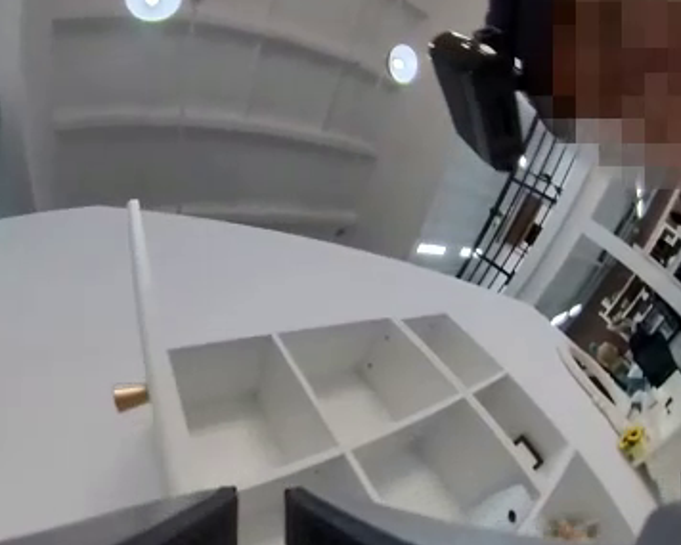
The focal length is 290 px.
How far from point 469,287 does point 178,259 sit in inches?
82.29

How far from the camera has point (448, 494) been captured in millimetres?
666

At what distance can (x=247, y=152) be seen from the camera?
4.300 meters

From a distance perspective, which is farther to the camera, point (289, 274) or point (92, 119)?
point (92, 119)

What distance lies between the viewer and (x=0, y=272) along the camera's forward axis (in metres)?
0.742

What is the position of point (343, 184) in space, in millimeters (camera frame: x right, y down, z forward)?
(81, -1650, 5598)

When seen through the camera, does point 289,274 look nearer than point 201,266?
No

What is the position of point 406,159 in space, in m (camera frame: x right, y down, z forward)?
(1.232, -2.070, 5.481)

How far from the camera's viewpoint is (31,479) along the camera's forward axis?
0.270 meters

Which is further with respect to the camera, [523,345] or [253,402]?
[523,345]

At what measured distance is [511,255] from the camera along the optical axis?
472.7 centimetres

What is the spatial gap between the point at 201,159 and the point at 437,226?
4.513 metres

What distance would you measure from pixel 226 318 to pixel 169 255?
1.881ft

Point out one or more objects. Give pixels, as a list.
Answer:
- small brass knob [127,398]

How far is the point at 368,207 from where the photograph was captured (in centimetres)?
619.8

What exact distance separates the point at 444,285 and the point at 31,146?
391.3 centimetres

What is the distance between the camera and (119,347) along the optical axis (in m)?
0.673

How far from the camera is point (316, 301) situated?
1317 mm
